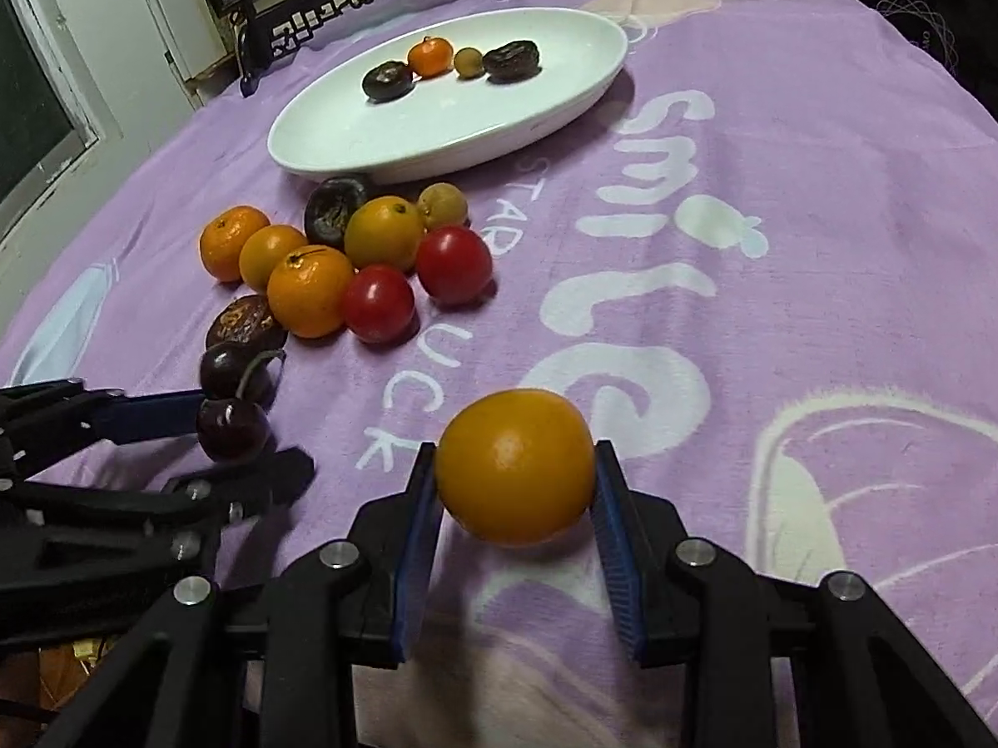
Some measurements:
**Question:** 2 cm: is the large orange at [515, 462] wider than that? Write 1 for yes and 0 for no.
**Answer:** 1

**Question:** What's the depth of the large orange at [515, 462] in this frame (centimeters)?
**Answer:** 10.1

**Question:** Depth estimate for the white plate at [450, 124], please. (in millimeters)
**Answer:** 311

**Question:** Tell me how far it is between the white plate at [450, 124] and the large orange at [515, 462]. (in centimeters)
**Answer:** 26.7

